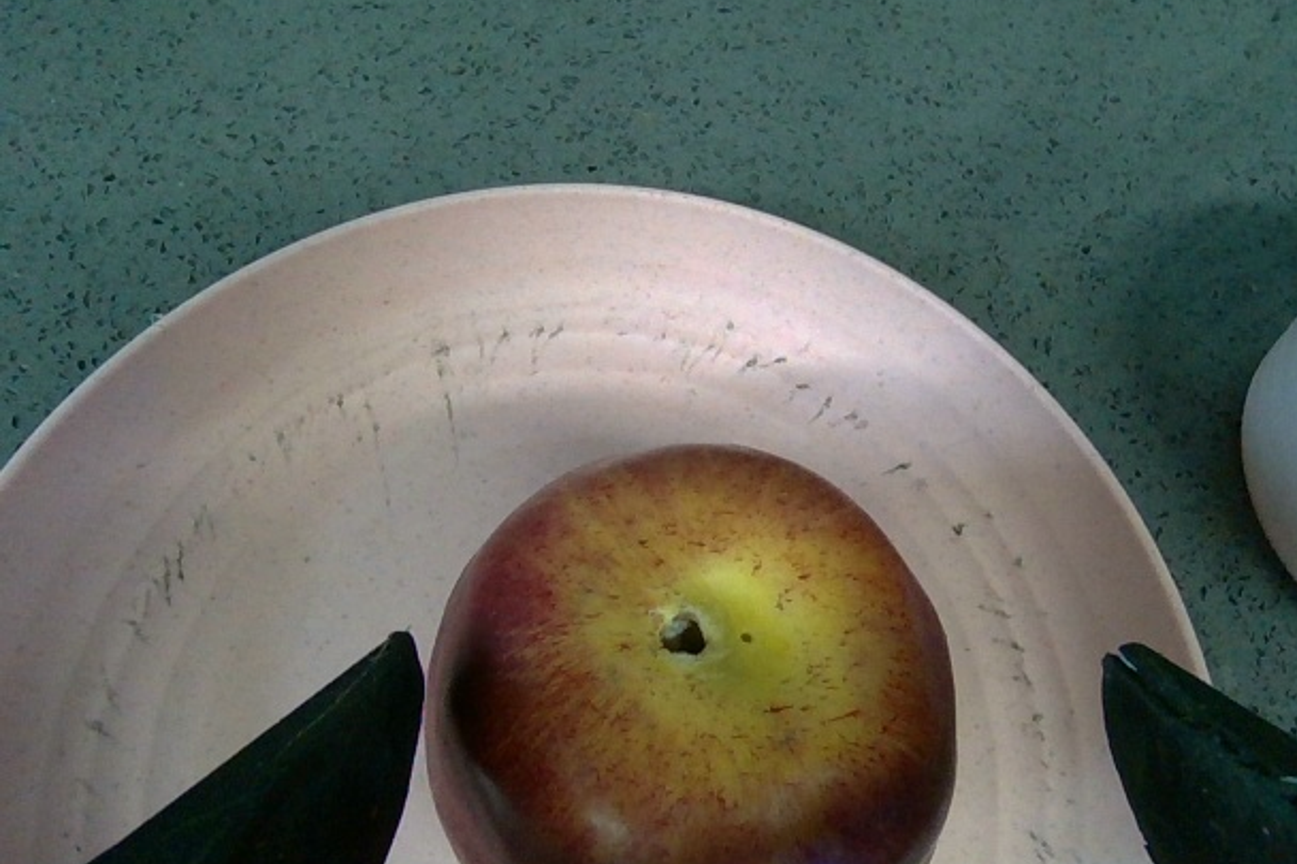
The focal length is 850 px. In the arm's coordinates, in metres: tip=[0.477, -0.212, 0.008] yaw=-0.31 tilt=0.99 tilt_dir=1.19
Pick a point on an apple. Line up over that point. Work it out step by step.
Apple: at (694, 798)
Where the gripper would land: (755, 669)
Gap right in the picture ~ -0.008 m
Gap up in the picture ~ -0.015 m
Picture right, in the arm's axes = (cos(yaw), sin(yaw)) = (cos(-0.31), sin(-0.31)) = (0.952, -0.305)
Picture up, in the arm's axes = (-sin(yaw), cos(yaw)) = (0.305, 0.952)
Move = gap right * picture right + gap up * picture up = -0.008 * (0.952, -0.305) + (-0.015) * (0.305, 0.952) = (-0.012, -0.012) m
New position = tip + move = (0.477, -0.212) + (-0.012, -0.012) = (0.465, -0.224) m
Distance to move = sqrt((-0.012)**2 + (-0.012)**2) = 0.017 m
Already lined up (within 0.02 m)? 0.017 < 0.02, so yes
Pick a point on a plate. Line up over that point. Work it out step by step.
Plate: at (278, 457)
Where the gripper would land: (755, 669)
Gap right in the picture ~ -0.084 m
Gap up in the picture ~ 0.057 m
Picture right, in the arm's axes = (cos(yaw), sin(yaw)) = (cos(-0.31), sin(-0.31)) = (0.952, -0.305)
Picture up, in the arm's axes = (-sin(yaw), cos(yaw)) = (0.305, 0.952)
Move = gap right * picture right + gap up * picture up = -0.084 * (0.952, -0.305) + 0.057 * (0.305, 0.952) = (-0.063, 0.080) m
New position = tip + move = (0.477, -0.212) + (-0.063, 0.080) = (0.414, -0.132) m
Distance to move = sqrt((-0.063)**2 + 0.080**2) = 0.102 m
Already lined up (within 0.02 m)? 0.102 >= 0.02, so no
